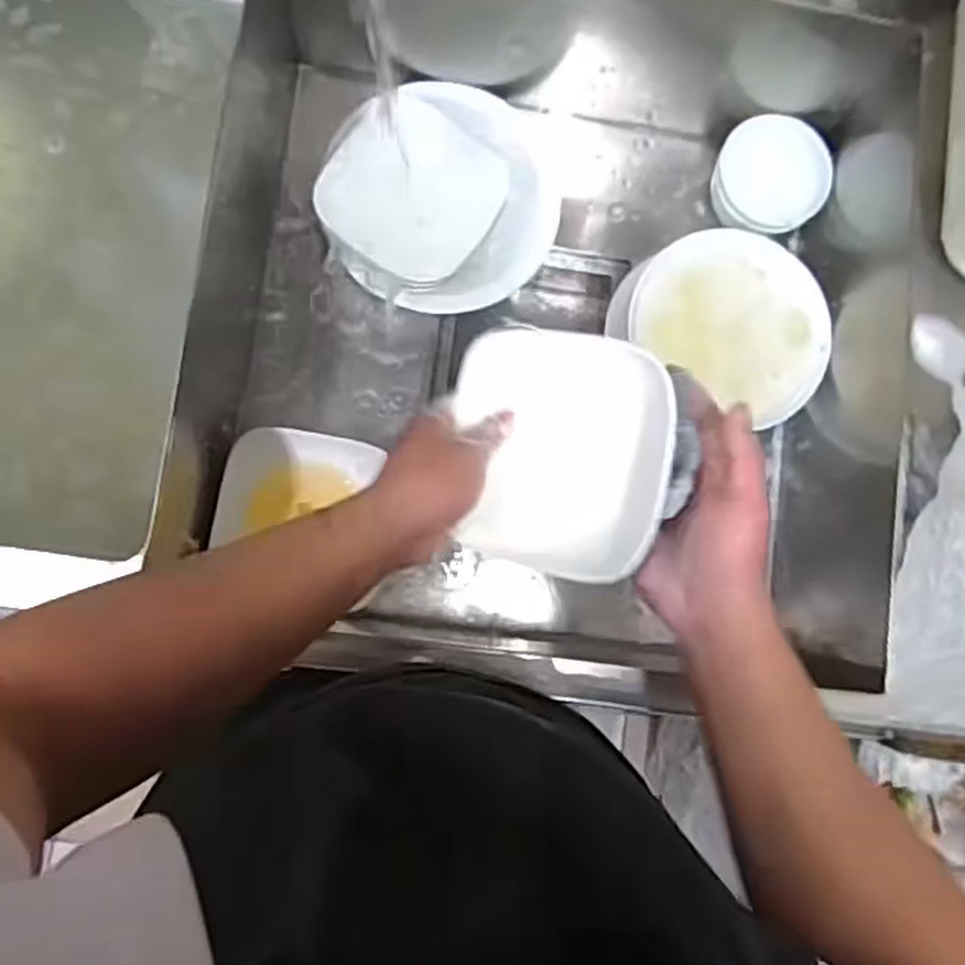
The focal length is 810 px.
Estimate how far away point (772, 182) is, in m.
0.79
